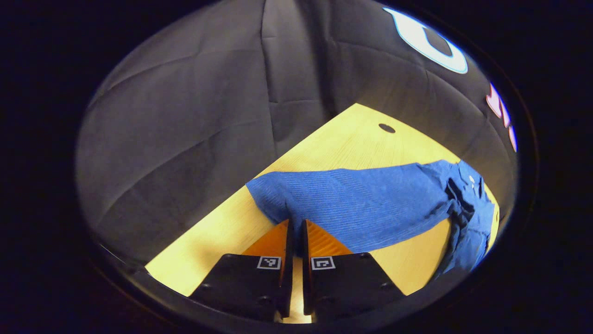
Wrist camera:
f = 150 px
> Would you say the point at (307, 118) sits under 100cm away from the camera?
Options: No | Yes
Yes
